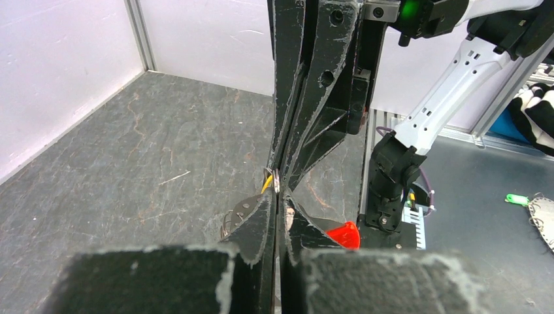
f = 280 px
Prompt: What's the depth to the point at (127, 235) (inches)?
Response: It's roughly 19.8 inches from the lens.

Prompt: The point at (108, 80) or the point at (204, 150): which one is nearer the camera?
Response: The point at (204, 150) is nearer the lens.

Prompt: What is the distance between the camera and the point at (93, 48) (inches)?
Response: Around 28.5 inches.

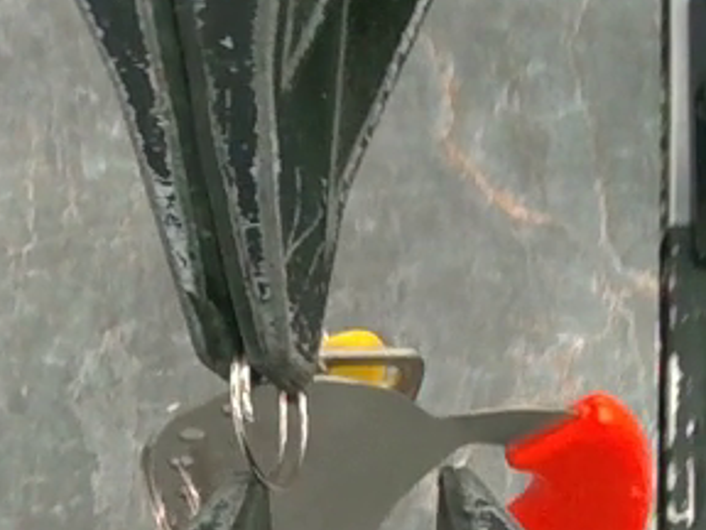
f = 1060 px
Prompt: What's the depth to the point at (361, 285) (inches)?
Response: It's roughly 20.9 inches from the lens.

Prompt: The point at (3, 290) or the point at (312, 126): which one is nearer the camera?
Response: The point at (312, 126) is nearer the lens.

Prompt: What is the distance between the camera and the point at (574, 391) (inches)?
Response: Around 19.2 inches.

